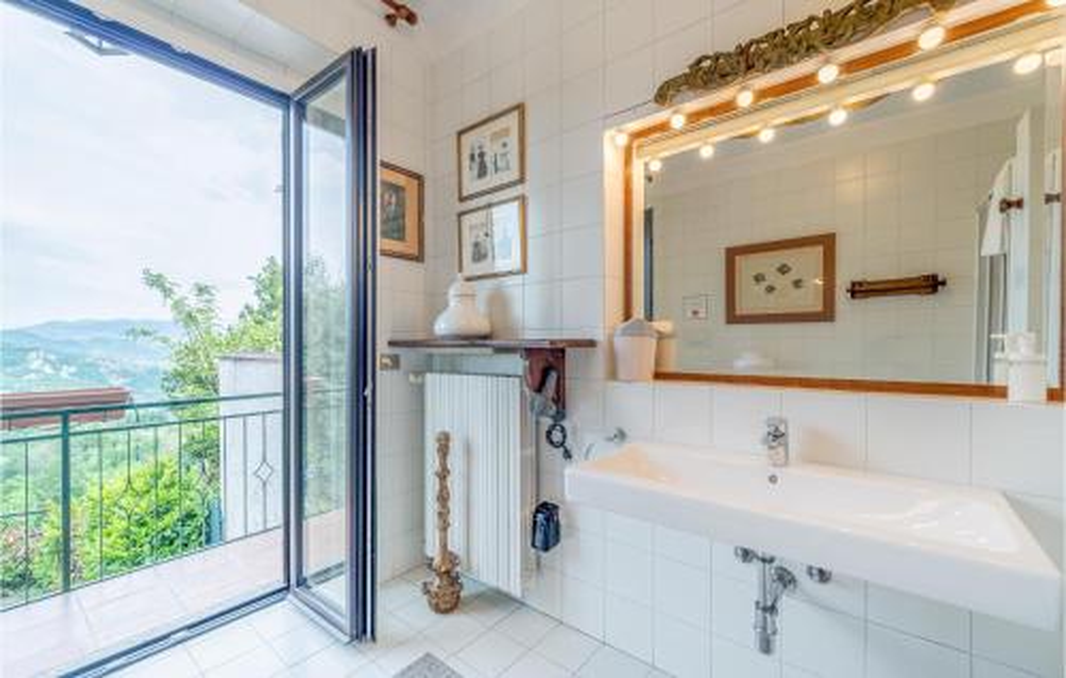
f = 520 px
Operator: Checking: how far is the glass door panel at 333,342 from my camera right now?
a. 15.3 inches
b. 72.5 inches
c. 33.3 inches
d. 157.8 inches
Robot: b. 72.5 inches
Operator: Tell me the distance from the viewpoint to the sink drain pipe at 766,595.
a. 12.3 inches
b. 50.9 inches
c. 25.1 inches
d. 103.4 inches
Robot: b. 50.9 inches
